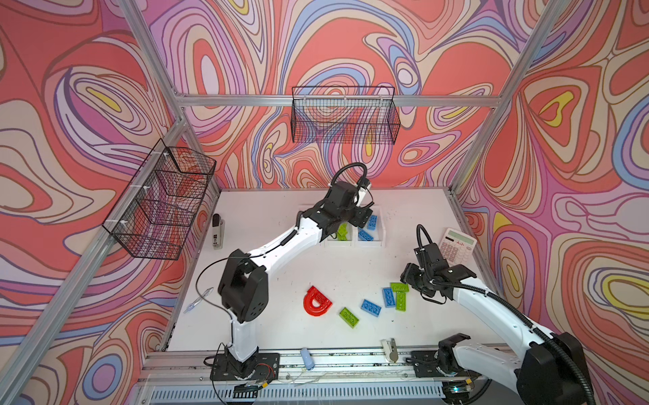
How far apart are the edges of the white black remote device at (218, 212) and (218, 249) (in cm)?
16.1
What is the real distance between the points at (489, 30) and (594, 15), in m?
0.243
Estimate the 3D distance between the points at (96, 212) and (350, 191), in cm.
63.1
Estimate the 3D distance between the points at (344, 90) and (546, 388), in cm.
95.7
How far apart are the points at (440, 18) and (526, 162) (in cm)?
54.1
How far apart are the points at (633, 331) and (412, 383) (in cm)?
51.8
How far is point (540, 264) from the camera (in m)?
0.775
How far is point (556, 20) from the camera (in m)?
0.733
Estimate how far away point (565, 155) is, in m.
0.690
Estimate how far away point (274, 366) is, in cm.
73.8
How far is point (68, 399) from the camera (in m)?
0.530
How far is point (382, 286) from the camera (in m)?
0.926
